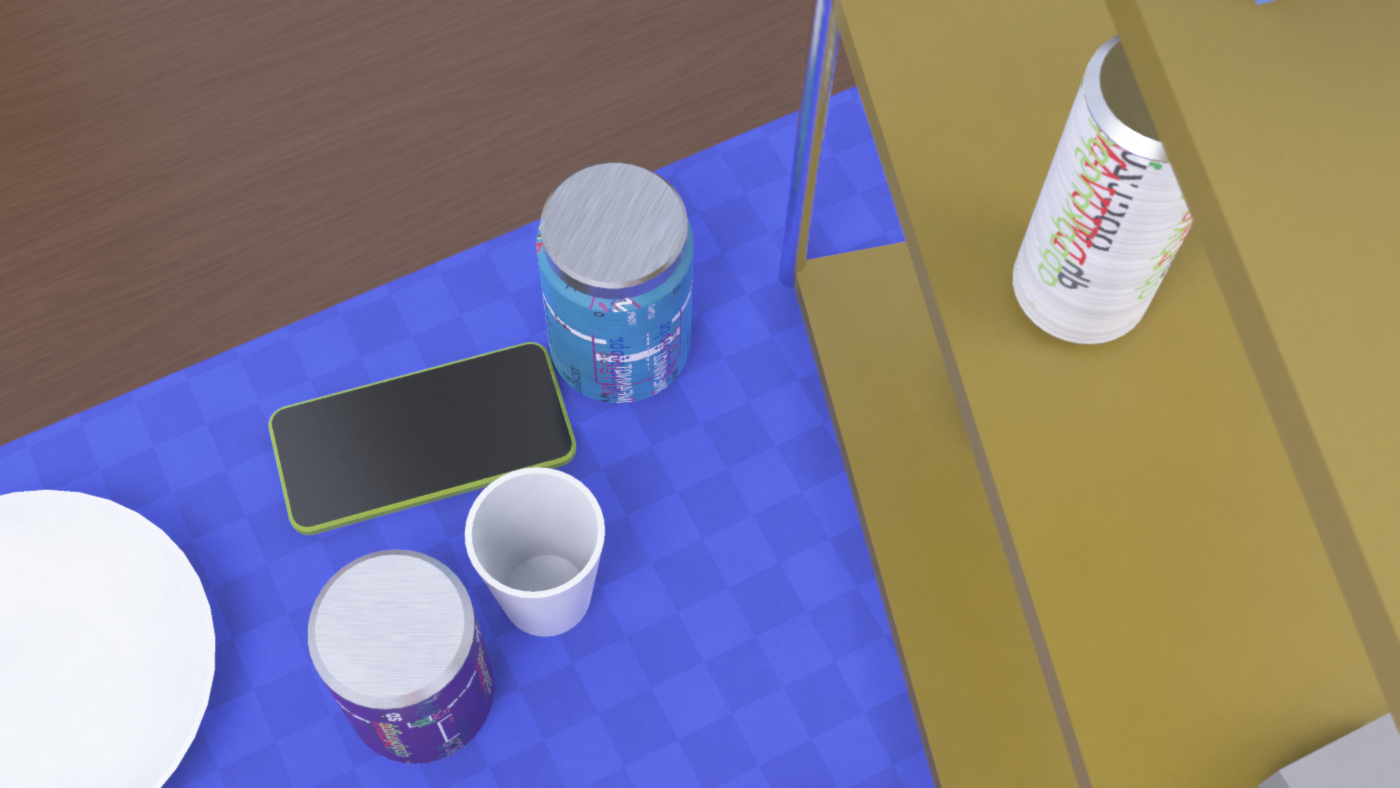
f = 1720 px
width check, the jar vs 10 cm: is it wider
True or false?

False

More than 5 cm wide: is that true of the can located at (403,655)? True or false?

True

Which of the can located at (403,655) and the cup located at (537,547) is the camera farther from?

It's the cup.

how far is it the jar located at (616,281) to the cup located at (537,547)
Measure in cm. Round it.

Looks like 15 cm.

